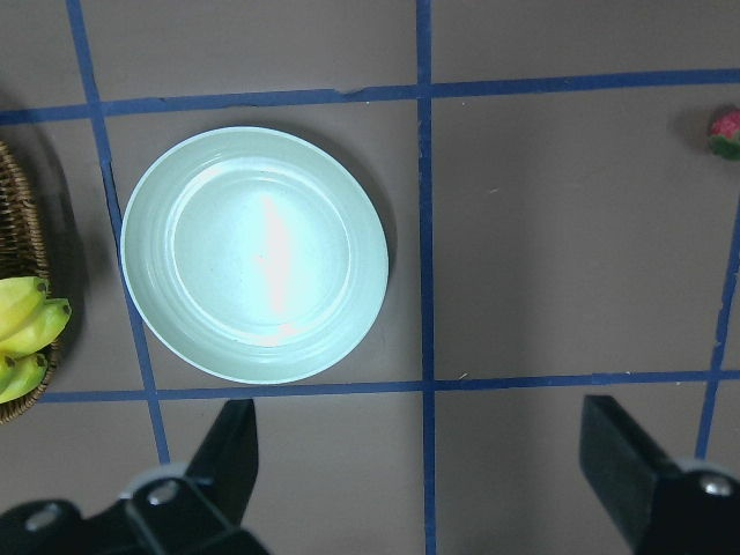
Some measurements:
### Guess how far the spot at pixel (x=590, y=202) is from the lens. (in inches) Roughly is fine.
about 16 in

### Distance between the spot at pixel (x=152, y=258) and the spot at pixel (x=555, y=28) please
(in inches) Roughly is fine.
about 13 in

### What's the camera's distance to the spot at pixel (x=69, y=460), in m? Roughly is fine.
about 0.49 m

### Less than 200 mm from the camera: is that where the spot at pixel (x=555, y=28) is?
no

